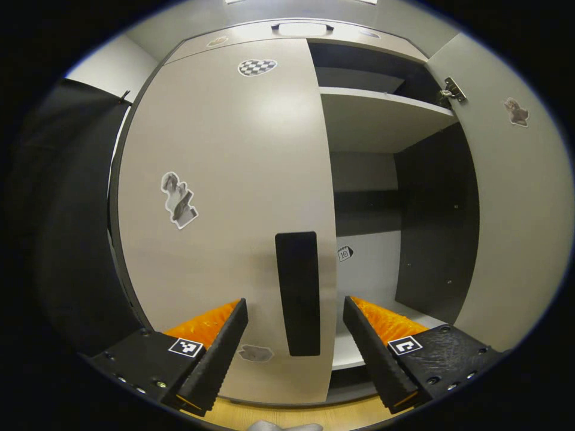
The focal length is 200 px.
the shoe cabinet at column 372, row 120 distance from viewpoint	25.4 cm
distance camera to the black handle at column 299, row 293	14.8 cm
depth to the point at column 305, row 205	17.4 cm
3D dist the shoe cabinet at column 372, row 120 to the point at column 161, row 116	31.0 cm
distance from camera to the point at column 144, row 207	17.1 cm
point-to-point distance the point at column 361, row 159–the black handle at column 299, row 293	42.5 cm
